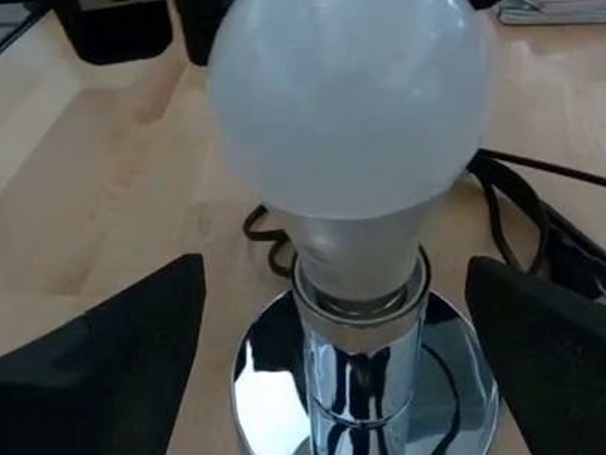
> please estimate depth for the bulb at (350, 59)
Give it in mm.
76 mm, roughly.
